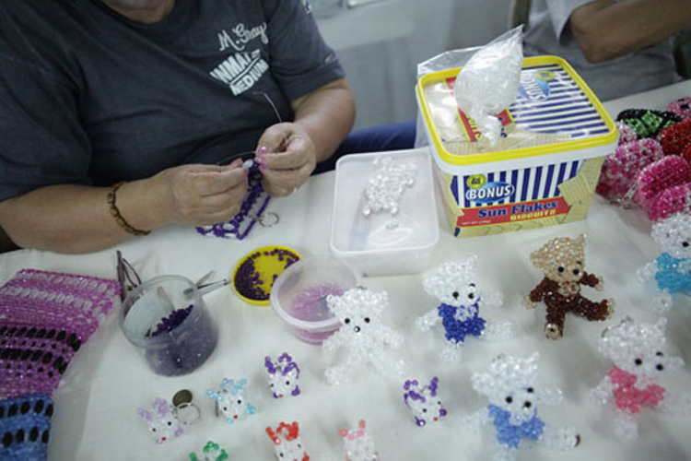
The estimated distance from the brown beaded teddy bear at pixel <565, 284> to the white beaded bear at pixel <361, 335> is 0.23 m.
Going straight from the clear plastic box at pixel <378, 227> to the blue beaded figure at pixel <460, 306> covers 0.16 m.
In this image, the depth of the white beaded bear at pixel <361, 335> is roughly 0.65 m.
